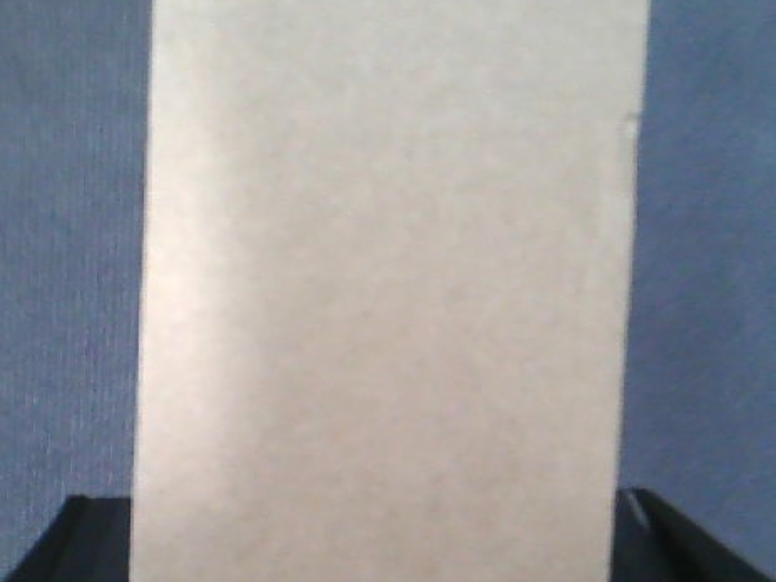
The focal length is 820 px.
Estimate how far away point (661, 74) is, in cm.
25.4
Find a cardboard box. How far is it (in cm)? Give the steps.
Pixel: (382, 335)
Opposite edges: (141, 340), (622, 360)
Size in pixels = √((622 − 141)² + (360 − 340)²) = 481 px
Physical size ≈ 4.5 cm
Depth = focal length × physical size ÷ size in pixels = 820 × 4.5 ÷ 481 = 7.7 cm
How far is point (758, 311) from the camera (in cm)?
25.5
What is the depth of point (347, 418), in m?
0.077
